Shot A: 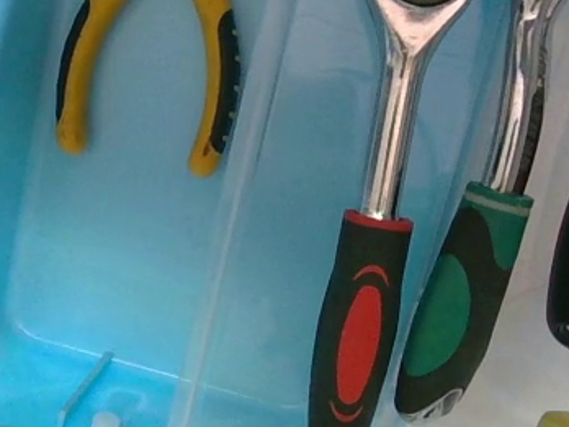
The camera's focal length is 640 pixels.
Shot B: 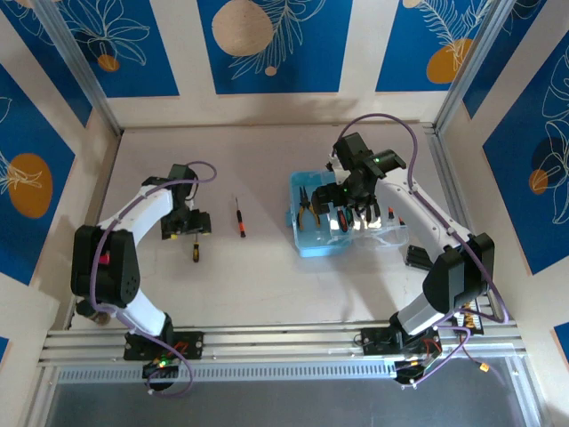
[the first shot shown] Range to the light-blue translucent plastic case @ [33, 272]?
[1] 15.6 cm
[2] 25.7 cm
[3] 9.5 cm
2
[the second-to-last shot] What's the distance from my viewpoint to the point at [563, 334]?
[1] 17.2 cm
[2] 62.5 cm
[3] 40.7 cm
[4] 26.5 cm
1
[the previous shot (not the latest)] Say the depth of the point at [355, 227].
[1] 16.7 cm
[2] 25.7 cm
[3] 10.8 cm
1
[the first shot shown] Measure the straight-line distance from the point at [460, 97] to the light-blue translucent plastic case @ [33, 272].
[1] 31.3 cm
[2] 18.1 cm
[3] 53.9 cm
2
